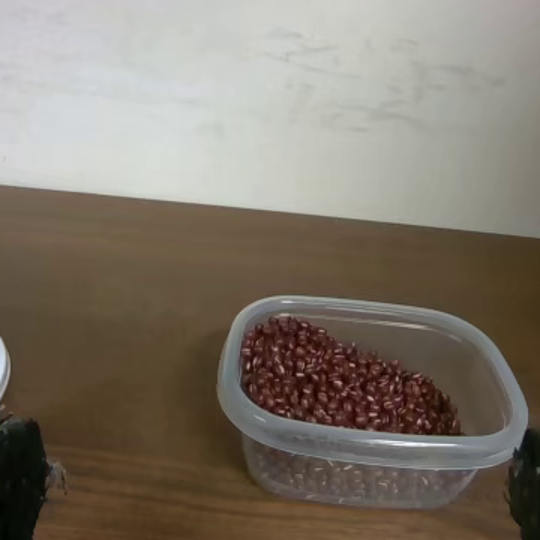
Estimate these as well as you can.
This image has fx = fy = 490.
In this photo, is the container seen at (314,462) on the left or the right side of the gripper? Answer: right
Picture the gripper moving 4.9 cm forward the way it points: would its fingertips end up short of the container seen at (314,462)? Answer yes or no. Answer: Yes.
